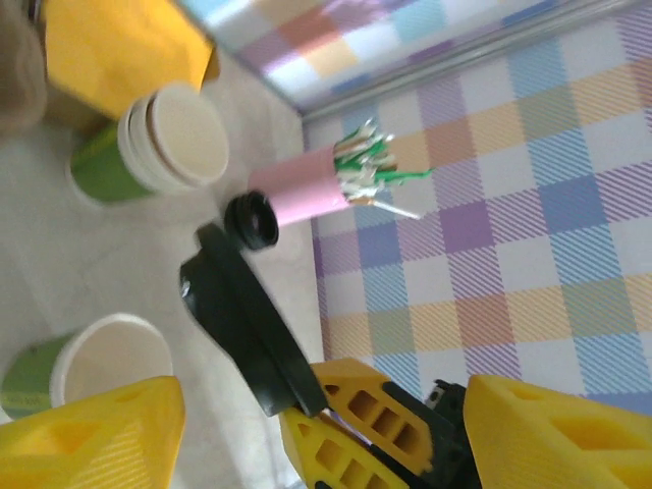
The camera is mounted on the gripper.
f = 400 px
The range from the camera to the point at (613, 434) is 2.6 in.
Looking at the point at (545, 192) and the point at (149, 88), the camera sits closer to the point at (149, 88).
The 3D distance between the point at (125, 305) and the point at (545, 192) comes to 27.1 in.
